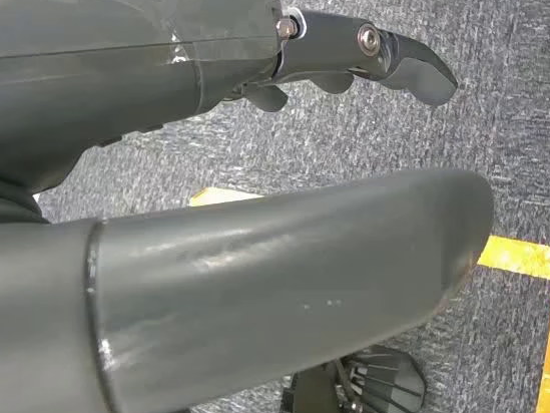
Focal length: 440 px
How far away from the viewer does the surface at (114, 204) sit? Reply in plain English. I'd estimate 41.4 in.
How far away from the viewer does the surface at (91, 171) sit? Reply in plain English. I'd estimate 44.0 in.
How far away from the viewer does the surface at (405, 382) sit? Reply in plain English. I'd estimate 24.0 in.
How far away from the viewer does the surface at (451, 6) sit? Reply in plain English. I'd estimate 27.1 in.
